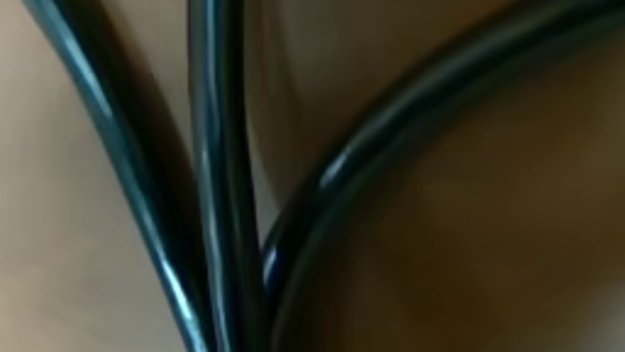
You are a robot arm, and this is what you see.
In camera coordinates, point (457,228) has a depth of 73 millimetres.
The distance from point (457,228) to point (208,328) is 30 millimetres.
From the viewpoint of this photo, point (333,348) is 84 millimetres away.
